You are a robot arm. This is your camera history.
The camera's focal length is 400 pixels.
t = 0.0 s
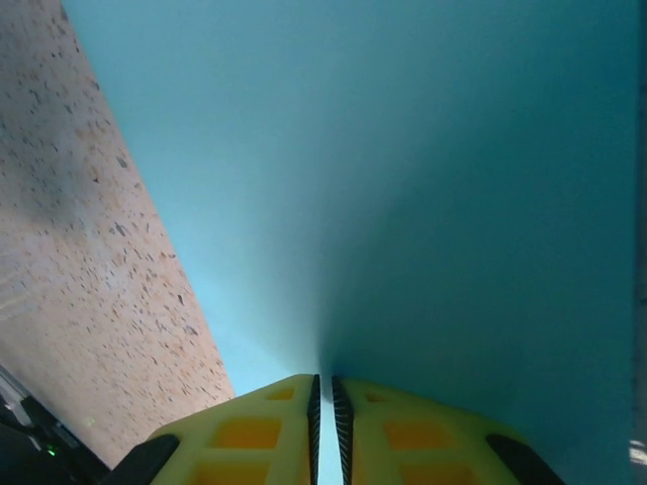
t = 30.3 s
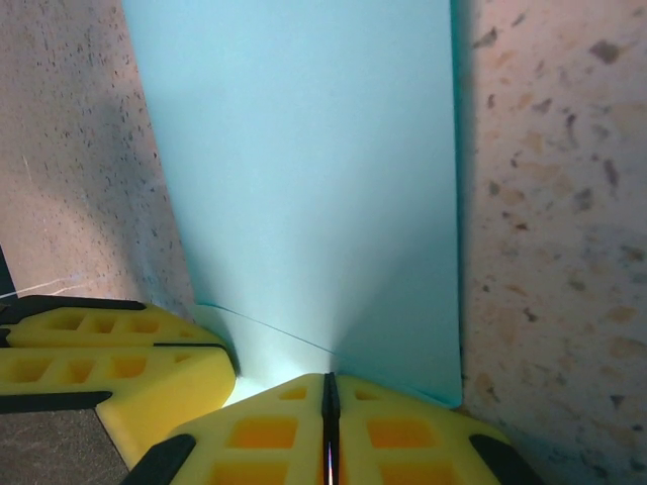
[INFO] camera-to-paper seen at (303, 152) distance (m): 0.08
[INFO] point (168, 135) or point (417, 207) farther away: point (168, 135)
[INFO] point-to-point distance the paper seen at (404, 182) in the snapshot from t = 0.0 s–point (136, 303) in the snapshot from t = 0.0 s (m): 0.12
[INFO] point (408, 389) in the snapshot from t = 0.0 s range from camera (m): 0.08
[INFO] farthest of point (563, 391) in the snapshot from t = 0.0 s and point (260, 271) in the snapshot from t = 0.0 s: point (260, 271) in the snapshot from t = 0.0 s
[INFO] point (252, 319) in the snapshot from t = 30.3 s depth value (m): 0.11
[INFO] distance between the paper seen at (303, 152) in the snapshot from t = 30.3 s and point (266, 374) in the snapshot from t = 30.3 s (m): 0.07
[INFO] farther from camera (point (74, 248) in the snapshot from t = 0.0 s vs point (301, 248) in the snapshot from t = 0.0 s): point (74, 248) in the snapshot from t = 0.0 s
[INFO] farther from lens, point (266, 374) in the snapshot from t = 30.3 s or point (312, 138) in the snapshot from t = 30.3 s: point (266, 374) in the snapshot from t = 30.3 s
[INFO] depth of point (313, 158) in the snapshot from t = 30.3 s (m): 0.08
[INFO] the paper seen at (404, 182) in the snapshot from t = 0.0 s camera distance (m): 0.06
